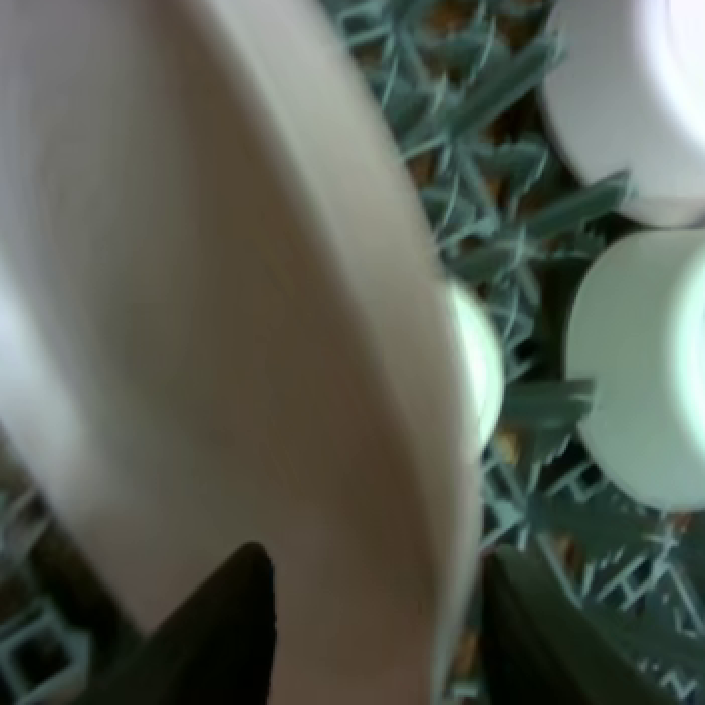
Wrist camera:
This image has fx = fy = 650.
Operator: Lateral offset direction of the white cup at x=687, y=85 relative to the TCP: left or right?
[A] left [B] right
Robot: B
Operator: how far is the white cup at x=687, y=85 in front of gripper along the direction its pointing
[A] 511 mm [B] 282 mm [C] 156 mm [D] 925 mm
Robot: C
